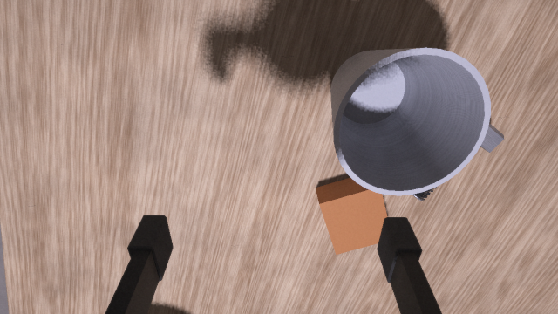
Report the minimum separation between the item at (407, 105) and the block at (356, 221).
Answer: About 35 mm
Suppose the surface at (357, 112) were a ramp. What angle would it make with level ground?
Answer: About 0°
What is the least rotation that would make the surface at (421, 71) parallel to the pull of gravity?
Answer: About 9°
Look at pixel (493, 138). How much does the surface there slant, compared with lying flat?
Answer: About 0°
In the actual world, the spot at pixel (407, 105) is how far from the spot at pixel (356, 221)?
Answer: About 96 mm
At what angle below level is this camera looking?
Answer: About 64°
